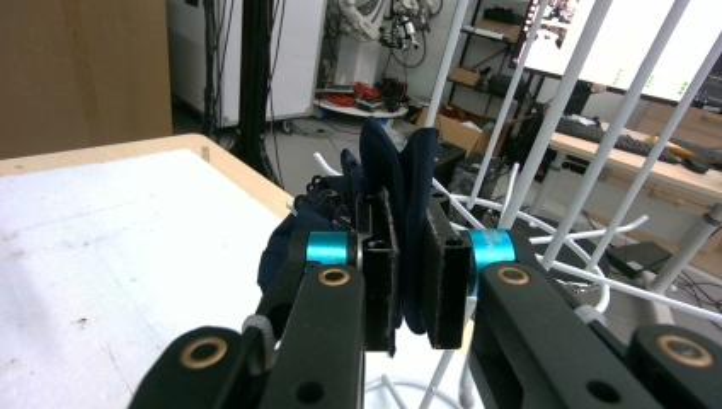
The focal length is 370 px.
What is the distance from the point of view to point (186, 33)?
2077 millimetres

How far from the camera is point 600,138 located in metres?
1.268

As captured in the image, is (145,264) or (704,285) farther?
(704,285)

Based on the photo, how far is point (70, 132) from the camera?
5.369 feet

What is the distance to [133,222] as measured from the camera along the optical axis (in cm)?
45.4

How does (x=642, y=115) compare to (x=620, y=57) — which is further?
(x=642, y=115)

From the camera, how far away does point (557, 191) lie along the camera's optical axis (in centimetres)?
166.9

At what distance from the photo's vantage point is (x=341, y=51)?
2.979 m

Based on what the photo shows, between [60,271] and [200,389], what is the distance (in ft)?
1.403

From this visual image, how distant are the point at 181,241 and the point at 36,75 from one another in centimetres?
160.4

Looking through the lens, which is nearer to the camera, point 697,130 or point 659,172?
point 659,172

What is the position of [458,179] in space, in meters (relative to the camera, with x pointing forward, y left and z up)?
(1.723, -0.453, 0.111)

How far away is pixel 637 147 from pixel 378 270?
1511mm

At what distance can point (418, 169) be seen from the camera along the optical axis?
0.091m

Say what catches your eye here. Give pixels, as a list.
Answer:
- dark blue bow tie (401, 205)

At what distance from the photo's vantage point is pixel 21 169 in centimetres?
53.1

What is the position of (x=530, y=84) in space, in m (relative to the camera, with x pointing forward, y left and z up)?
(2.656, -1.217, 0.860)

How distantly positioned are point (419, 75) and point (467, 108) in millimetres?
598
